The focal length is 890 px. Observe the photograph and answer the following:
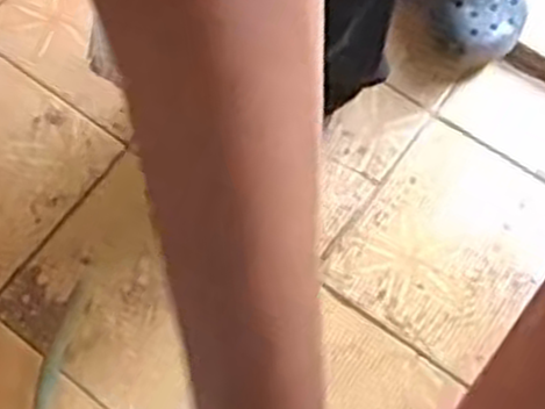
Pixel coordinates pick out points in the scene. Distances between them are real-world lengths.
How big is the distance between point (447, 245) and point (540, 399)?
0.757 metres

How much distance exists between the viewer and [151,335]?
927 mm

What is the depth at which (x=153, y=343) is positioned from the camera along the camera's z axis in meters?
0.924

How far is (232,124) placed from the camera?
290mm

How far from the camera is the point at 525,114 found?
3.602 ft

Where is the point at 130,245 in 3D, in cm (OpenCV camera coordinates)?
(-15.4, 4.5, 95.8)

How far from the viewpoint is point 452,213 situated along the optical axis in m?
1.042

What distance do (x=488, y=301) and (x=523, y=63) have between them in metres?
0.286

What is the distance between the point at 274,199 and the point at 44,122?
2.459ft

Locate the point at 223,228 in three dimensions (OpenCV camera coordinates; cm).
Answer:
(-1.6, 0.8, 28.9)

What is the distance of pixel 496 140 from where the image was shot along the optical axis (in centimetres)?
109.1

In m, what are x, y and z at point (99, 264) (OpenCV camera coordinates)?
(-0.186, 0.065, 0.944)

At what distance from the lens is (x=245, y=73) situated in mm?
294

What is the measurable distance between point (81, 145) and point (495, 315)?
0.476 meters

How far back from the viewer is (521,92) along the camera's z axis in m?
1.096

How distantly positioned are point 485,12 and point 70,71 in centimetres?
46.6

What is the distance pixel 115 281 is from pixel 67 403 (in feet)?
0.457

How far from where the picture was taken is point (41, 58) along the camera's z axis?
1023 millimetres
